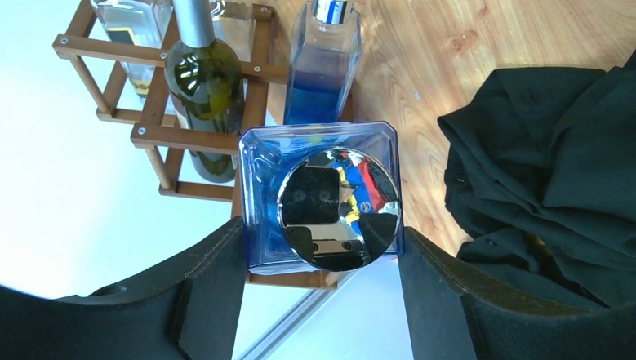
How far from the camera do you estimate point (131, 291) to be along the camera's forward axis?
75mm

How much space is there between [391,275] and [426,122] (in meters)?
0.388

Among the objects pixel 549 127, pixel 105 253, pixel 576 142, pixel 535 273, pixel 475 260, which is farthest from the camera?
pixel 105 253

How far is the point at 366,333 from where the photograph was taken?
0.583 meters

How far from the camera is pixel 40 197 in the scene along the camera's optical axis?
51.7 cm

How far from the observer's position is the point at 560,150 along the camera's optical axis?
21.8 cm

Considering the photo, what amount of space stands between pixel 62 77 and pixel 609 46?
25.49 inches

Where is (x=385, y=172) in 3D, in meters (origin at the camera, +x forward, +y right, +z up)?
(0.115, 0.022, 0.002)

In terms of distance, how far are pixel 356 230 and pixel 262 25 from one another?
0.427 metres

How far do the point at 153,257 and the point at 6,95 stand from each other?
0.305m

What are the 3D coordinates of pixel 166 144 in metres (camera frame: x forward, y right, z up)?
(0.359, -0.153, 0.036)

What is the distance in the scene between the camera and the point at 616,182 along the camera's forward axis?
197 millimetres

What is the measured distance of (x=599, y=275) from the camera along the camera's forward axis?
259mm

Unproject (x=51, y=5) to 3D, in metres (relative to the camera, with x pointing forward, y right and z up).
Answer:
(0.522, -0.386, 0.254)

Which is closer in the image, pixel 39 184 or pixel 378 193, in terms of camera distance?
pixel 378 193

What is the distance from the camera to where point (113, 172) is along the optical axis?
56.1 cm

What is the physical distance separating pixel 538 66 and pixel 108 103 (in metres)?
0.504

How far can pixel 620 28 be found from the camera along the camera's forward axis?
214mm

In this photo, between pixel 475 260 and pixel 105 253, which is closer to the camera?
pixel 475 260

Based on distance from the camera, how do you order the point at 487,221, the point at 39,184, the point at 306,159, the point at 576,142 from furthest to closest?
1. the point at 39,184
2. the point at 487,221
3. the point at 576,142
4. the point at 306,159

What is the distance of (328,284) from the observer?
41.5 centimetres

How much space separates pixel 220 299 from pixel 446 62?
0.299 metres
